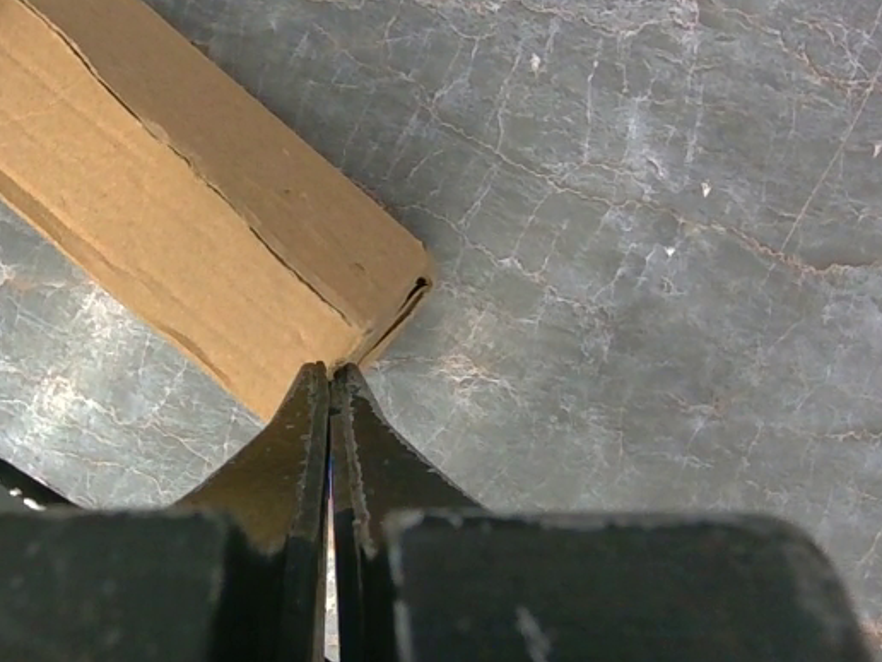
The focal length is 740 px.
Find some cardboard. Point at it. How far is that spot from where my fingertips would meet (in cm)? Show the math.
Where the fingertips would meet: pixel (330, 378), depth ≈ 15.0 cm
Cardboard: pixel (36, 70), depth ≈ 17.4 cm
Ahead = object depth - fingertip depth = 17.4 - 15.0 = 2.4 cm
Right of the fingertips ≈ -7.0 cm
Down from the fingertips ≈ -7.0 cm
Straight-line distance = √(ahead² + right² + down²) = √(2.4² + (-7.0)² + (-7.0)²) = 10.2 cm
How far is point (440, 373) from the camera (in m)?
0.265
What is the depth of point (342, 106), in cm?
26.0
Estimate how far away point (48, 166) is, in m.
0.179
